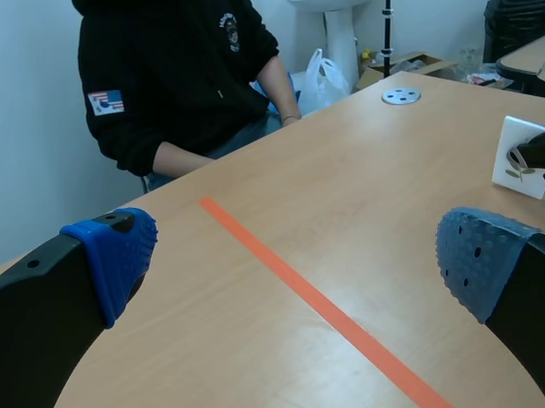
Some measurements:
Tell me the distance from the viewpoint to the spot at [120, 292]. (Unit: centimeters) 9.7 centimeters.
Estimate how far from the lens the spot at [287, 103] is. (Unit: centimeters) 108.6 centimeters.
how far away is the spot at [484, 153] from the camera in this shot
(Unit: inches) 22.7 inches.
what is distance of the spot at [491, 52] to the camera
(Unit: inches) 83.8 inches.
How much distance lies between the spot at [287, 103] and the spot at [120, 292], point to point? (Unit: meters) 1.039 meters.
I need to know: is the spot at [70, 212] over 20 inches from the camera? Yes.
